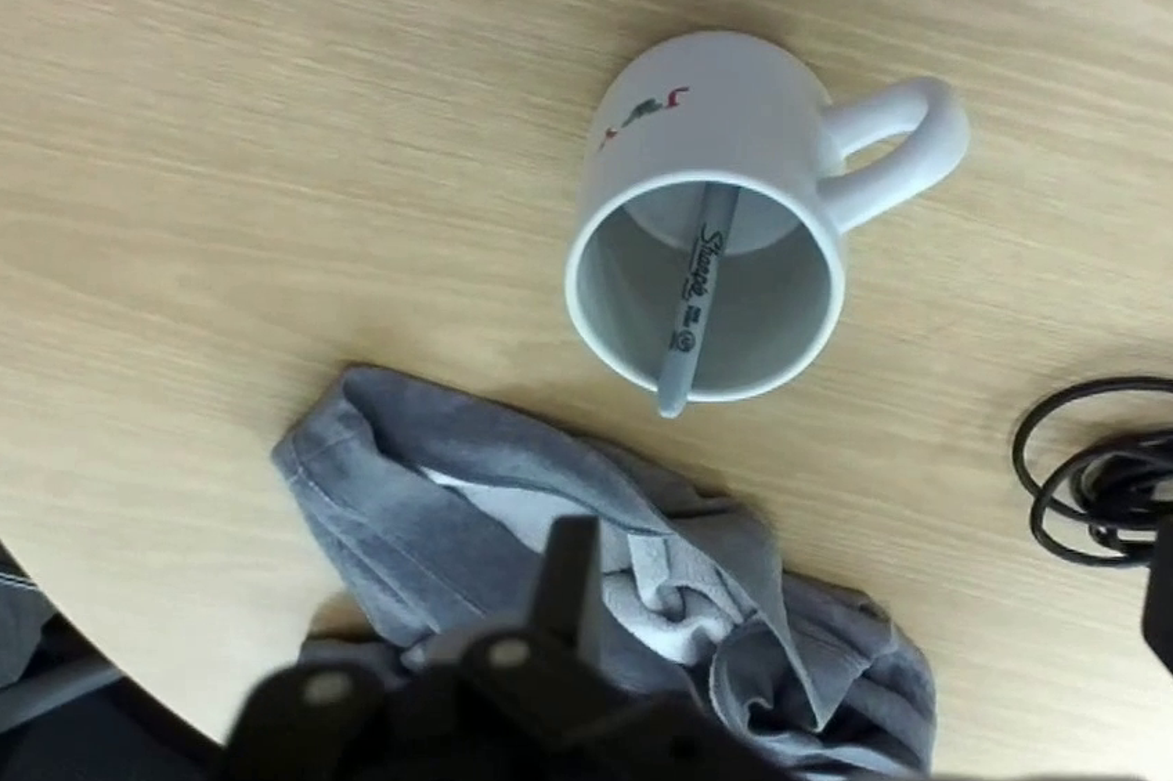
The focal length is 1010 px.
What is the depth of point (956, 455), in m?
0.494
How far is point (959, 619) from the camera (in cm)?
56.9
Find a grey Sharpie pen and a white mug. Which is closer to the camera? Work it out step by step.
Grey Sharpie pen: at (718, 206), depth ~ 36.2 cm
White mug: at (718, 114), depth ~ 31.4 cm
Depths: 31.4 < 36.2
Closer: white mug
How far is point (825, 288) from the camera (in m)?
0.333
